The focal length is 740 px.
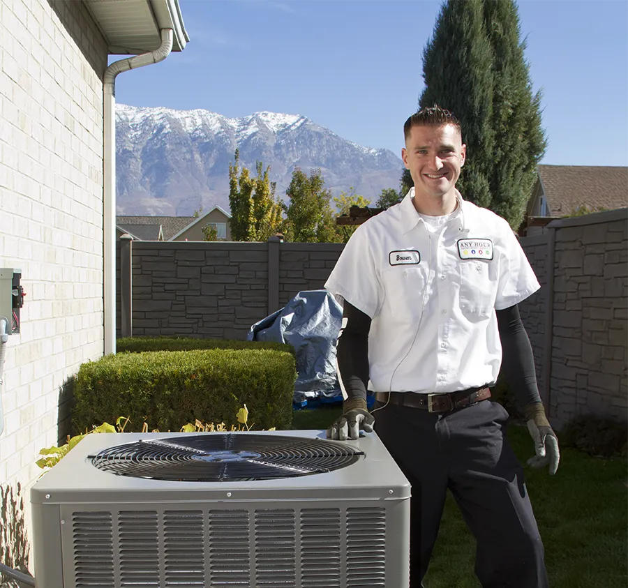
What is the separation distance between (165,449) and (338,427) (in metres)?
0.48

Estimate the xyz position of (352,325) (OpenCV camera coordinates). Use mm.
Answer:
(130, 107, 2535)

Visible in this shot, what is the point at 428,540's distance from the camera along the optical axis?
8.02 ft

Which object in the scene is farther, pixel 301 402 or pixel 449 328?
pixel 301 402

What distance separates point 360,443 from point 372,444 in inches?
1.3

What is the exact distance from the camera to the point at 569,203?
2806 cm

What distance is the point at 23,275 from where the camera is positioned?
3.49 m

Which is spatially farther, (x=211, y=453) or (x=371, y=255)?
(x=371, y=255)

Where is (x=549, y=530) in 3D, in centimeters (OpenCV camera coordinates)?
(141, 142, 446)

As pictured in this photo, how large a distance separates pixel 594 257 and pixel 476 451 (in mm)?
4736

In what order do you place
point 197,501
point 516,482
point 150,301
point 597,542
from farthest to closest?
point 150,301
point 597,542
point 516,482
point 197,501

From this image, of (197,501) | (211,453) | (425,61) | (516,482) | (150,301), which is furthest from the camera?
(425,61)

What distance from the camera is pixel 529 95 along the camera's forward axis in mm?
13742

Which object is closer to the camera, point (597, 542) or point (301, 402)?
point (597, 542)

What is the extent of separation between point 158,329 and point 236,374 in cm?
592

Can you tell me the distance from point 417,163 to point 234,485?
54.6 inches

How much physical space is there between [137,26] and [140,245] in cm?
514

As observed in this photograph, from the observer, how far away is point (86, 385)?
439 centimetres

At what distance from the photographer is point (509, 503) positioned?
7.56ft

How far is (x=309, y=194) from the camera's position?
34656 millimetres

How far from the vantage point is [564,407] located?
7.11m

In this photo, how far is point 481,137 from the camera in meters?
13.3

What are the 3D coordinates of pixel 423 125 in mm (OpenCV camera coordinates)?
(365, -564, 2486)
